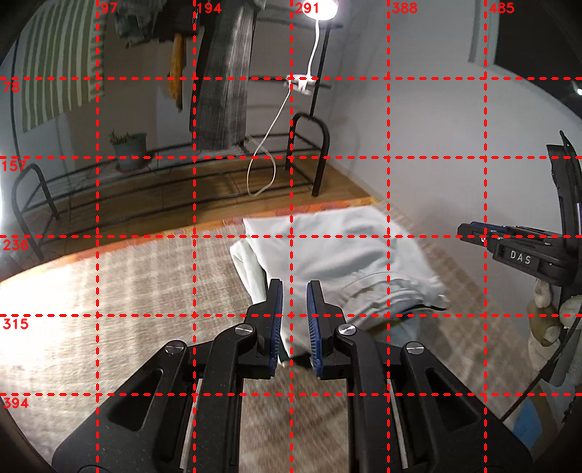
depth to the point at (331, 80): 1265 mm
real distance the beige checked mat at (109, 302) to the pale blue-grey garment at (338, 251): 344 mm
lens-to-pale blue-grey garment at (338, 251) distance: 280 mm
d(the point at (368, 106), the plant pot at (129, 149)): 1240 mm
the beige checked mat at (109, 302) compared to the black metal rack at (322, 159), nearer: the beige checked mat
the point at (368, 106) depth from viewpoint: 1109 mm
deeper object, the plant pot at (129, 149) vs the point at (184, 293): the plant pot at (129, 149)
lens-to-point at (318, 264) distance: 264 mm
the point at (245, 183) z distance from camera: 1168 mm
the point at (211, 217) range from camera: 932 mm
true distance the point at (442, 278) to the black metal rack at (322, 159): 802 mm
